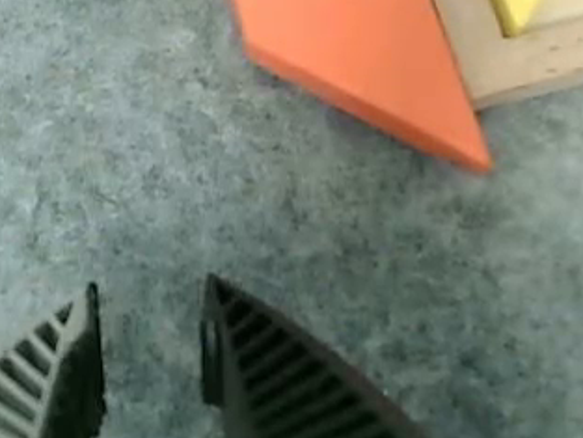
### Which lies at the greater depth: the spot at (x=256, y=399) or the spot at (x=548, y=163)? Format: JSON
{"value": "spot at (x=548, y=163)"}

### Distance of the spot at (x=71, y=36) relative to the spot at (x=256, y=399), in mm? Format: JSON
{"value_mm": 93}

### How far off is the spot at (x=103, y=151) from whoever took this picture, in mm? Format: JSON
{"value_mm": 157}

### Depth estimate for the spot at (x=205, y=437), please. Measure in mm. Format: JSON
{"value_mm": 144}

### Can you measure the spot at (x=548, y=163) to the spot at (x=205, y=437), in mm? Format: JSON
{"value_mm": 80}

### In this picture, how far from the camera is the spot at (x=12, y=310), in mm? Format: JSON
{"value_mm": 150}

